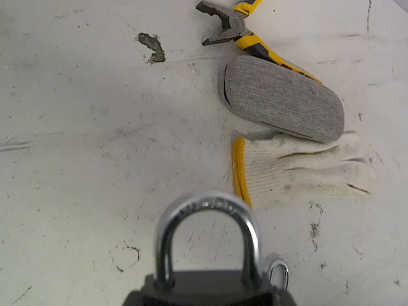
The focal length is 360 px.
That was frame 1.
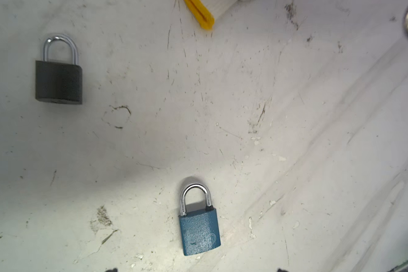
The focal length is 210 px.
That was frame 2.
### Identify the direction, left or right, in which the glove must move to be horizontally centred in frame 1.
left

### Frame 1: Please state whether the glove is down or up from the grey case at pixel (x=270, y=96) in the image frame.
down

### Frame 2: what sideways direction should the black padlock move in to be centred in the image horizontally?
right

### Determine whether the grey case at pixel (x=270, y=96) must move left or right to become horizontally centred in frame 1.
left

